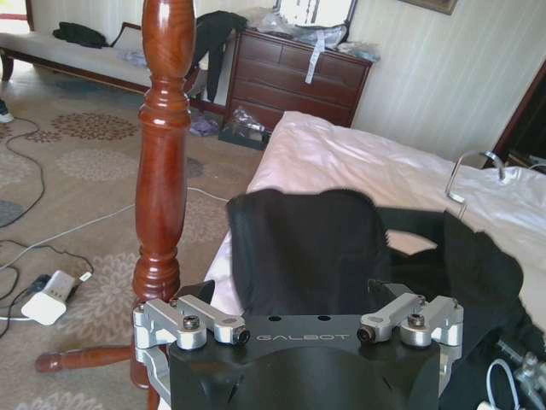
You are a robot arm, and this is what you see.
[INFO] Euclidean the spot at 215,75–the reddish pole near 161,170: 7.6 feet
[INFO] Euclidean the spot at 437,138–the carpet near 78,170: 10.9 feet
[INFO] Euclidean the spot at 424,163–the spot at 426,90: 7.5 feet
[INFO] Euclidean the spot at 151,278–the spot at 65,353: 1.6 feet
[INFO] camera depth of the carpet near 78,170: 6.4 feet
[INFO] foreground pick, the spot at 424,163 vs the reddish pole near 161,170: the reddish pole near 161,170
